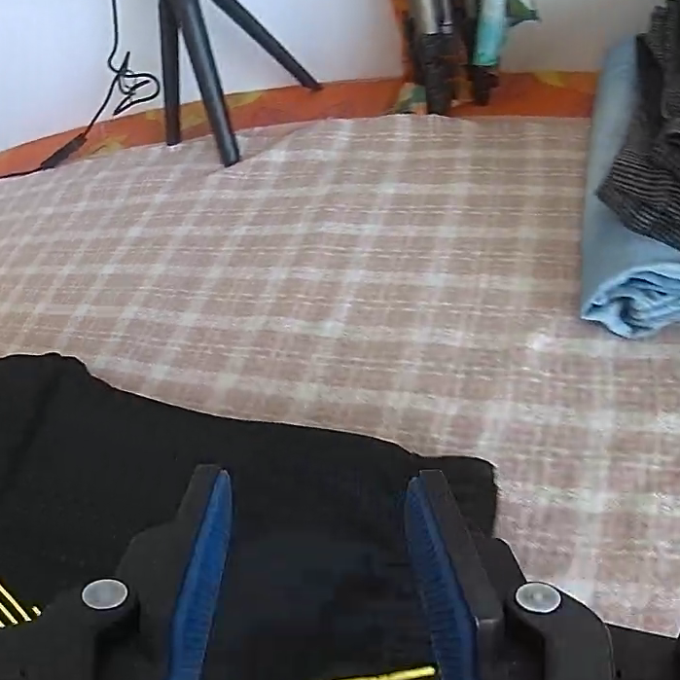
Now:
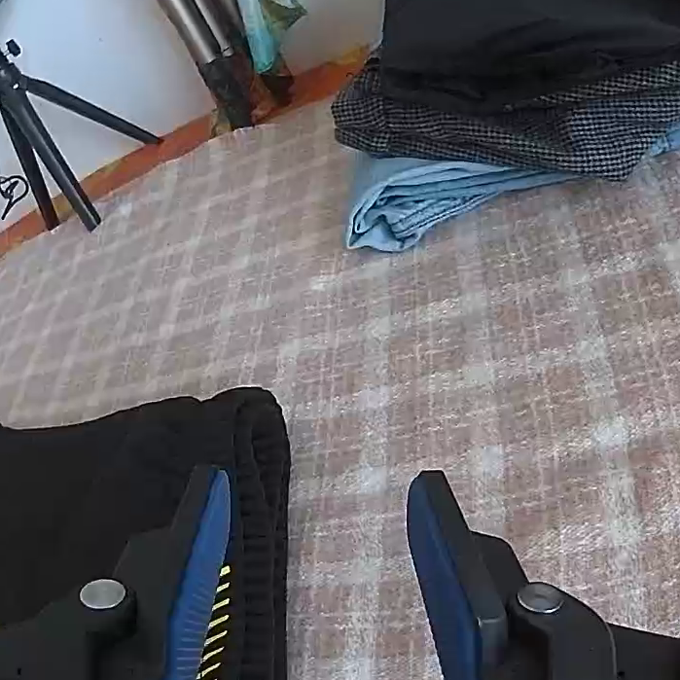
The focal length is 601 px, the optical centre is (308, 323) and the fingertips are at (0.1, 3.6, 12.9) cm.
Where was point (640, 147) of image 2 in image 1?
out of view
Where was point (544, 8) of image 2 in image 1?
out of view
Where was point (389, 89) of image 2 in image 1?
out of view
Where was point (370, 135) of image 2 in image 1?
[639, 206]
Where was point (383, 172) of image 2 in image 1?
[646, 254]
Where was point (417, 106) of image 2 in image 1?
out of view
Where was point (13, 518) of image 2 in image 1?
[101, 502]
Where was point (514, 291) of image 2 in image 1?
out of view
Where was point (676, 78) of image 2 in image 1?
out of view
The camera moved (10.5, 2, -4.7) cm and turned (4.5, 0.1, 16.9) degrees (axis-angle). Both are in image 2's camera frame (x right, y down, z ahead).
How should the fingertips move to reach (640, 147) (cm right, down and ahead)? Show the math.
In image 1: out of view, so can't triangulate
Depth: about 23.8 cm
Right of the camera: about 15.3 cm
Down from the camera: about -8.2 cm
Offset = (right, down, depth) - fingertips = (15.3, -8.2, 23.8) - (0.1, 3.6, 12.9) = (15.2, -11.8, 10.9) cm
Would the fingertips close on that exact spot? no
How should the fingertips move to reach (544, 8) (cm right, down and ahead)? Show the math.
In image 1: out of view, so can't triangulate
Depth: about 20.4 cm
Right of the camera: about 9.5 cm
Down from the camera: about -12.7 cm
Offset = (right, down, depth) - fingertips = (9.5, -12.7, 20.4) - (0.1, 3.6, 12.9) = (9.4, -16.3, 7.5) cm
Would the fingertips close on that exact spot? no
